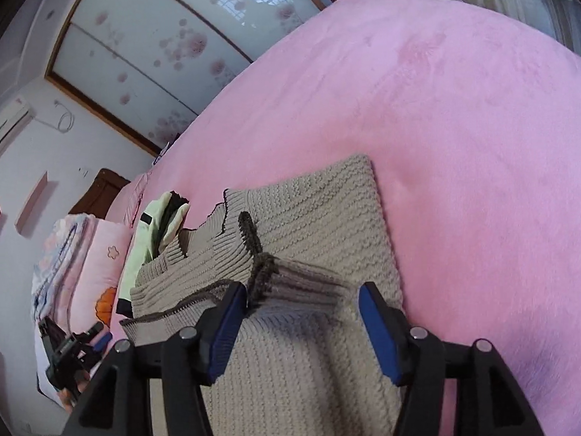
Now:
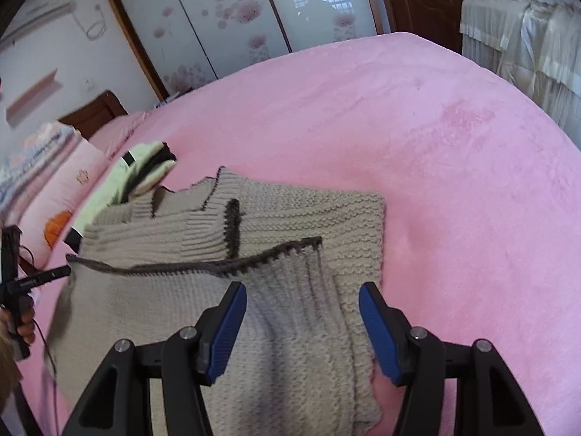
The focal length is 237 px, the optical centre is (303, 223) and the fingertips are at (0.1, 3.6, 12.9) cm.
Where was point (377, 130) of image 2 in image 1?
[345, 98]
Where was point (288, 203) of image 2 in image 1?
[290, 196]
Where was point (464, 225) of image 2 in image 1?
[449, 147]
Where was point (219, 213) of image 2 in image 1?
[236, 229]
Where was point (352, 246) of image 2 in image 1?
[351, 208]
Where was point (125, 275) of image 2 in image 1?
[174, 313]
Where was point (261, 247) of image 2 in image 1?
[279, 242]
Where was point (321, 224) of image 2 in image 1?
[322, 202]
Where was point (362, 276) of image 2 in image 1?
[366, 231]
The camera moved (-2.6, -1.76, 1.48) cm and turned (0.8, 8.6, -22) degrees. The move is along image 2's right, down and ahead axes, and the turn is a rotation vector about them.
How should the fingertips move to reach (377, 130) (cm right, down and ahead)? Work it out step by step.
Same point in image 1: (345, 98)
Lens distortion: too large to triangulate
Depth: about 29.5 cm
Right of the camera: about 10.2 cm
Down from the camera: about -12.8 cm
Offset = (right, down, depth) - fingertips = (10.2, -12.8, 29.5) - (0.1, 3.6, 12.9) = (10.1, -16.4, 16.6) cm
Is that point where the fingertips would close? no
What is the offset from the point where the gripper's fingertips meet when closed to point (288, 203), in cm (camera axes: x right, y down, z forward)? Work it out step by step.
Same point in image 1: (290, 196)
Lens distortion: small
With the camera's turn undone = (290, 196) rotated by (-0.8, -8.6, 22) degrees = (265, 189)
Disparity in x = 265 - 288 = -23 px
Pixels from centre = 265 - 303 = -38 px
Depth = (focal length * move right - pixels from centre * move ahead) / disparity = (237 * (-2.6) - (-38) * 1.48) / (-23) = (-616.2 - (-56.24)) / (-23) = -559.96 / (-23) = 24.3 cm
Right of the camera = (x - centre x) * depth / focal length = (288 - 303) * 24.3 / 237 = -1.5 cm
Down from the camera = (y - centre y) * depth / focal length = (203 - 223) * 24.3 / 237 = -2.1 cm
Offset = (right, down, depth) - fingertips = (-1.5, -2.1, 24.3) - (0.1, 3.6, 12.9) = (-1.6, -5.7, 11.4) cm
Is that point where the fingertips would close? no
